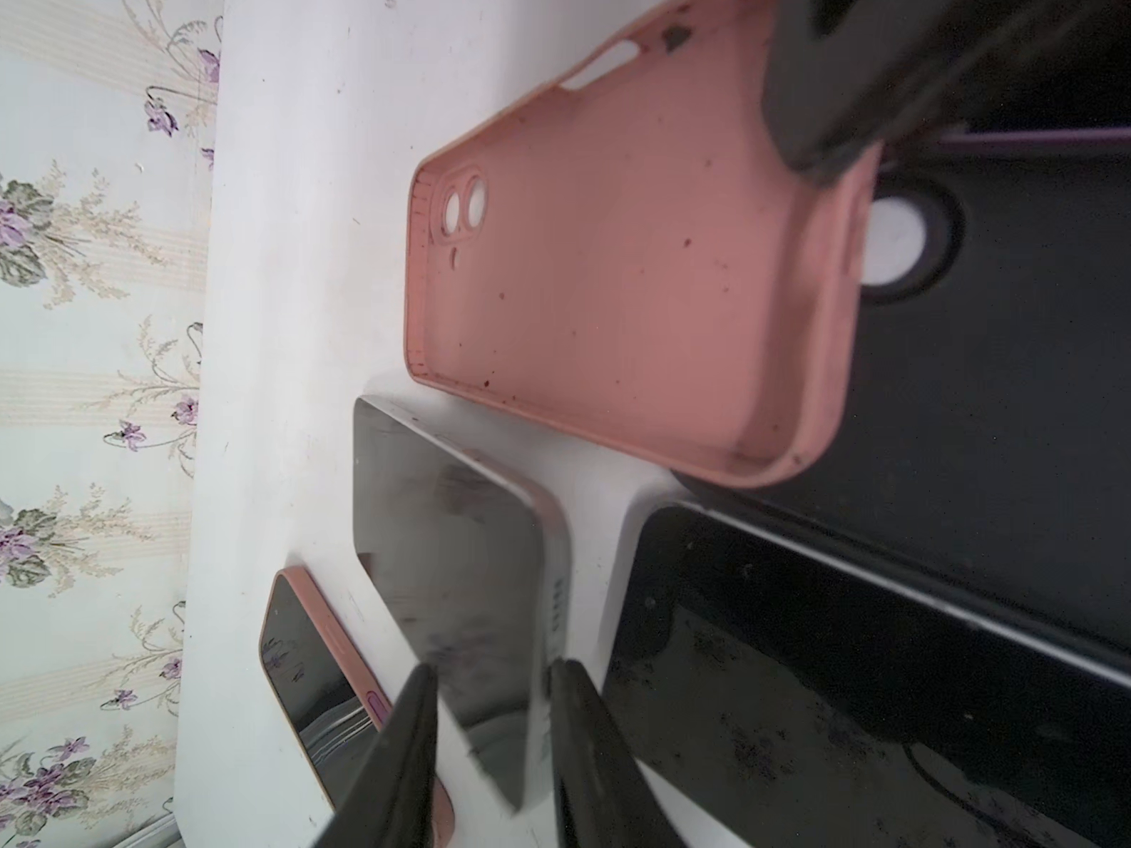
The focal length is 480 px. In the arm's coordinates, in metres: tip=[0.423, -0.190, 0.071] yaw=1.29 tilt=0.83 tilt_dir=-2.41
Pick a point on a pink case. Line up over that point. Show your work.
Pink case: pixel (624, 289)
Going straight down, the gripper lands at: (623, 601)
Gap right in the image ≈ 0.011 m
Gap up in the image ≈ 0.075 m
Image right, in the arm's axes = (cos(yaw), sin(yaw)) = (cos(1.29), sin(1.29)) = (0.277, 0.961)
Image up, in the arm's axes = (-sin(yaw), cos(yaw)) = (-0.961, 0.277)
Move = gap right · image right + gap up · image up = 0.011 · (0.277, 0.961) + 0.075 · (-0.961, 0.277) = (-0.069, 0.031) m
Goal = tip + move = (0.423, -0.190) + (-0.069, 0.031) = (0.354, -0.159) m
Length of the move = √((-0.069)² + 0.031²) = 0.076 m
Already lined up (within 0.02 m)? 0.076 ≥ 0.02, so no
